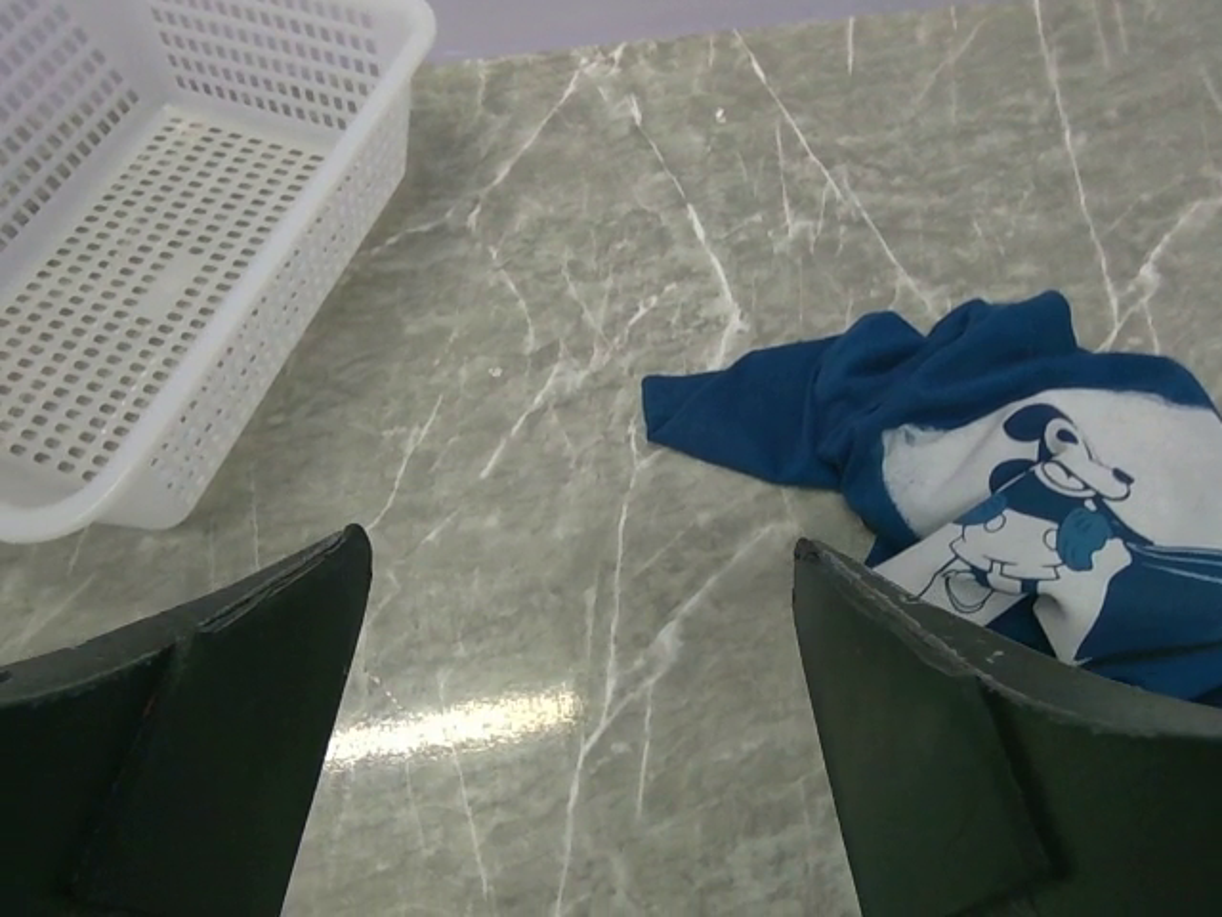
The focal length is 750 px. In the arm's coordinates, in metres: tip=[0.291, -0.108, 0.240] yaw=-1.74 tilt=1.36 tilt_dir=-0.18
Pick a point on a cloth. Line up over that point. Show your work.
Cloth: at (1033, 476)
Going straight down, the gripper lands at: (586, 724)
Gap right in the image ≈ 0.179 m
Gap up in the image ≈ 0.082 m
Image right, in the arm's axes = (cos(yaw), sin(yaw)) = (cos(-1.74), sin(-1.74)) = (-0.168, -0.986)
Image up, in the arm's axes = (-sin(yaw), cos(yaw)) = (0.986, -0.168)
Move = gap right · image right + gap up · image up = 0.179 · (-0.168, -0.986) + 0.082 · (0.986, -0.168) = (0.051, -0.190) m
Target = tip + move = (0.291, -0.108) + (0.051, -0.190) = (0.342, -0.298) m
Distance to move = √(0.051² + (-0.190)²) = 0.197 m
Lined up to begin with (within 0.02 m)? 0.197 ≥ 0.02, so no
